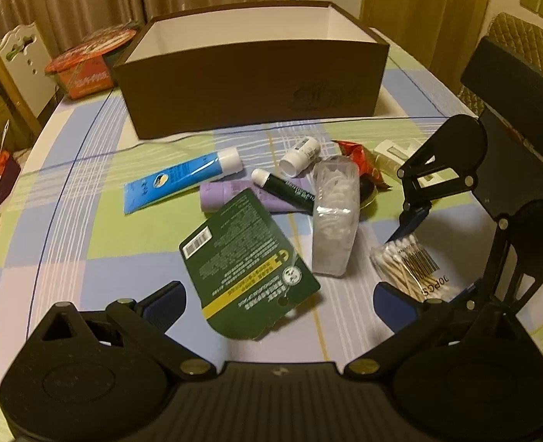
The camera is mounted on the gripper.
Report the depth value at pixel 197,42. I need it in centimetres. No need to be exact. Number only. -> 46
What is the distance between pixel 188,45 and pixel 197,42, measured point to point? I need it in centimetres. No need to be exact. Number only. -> 2
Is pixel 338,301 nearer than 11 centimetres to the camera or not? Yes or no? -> No
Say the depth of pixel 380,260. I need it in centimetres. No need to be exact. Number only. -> 23
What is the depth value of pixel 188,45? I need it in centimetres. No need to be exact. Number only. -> 46
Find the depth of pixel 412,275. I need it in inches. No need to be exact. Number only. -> 8
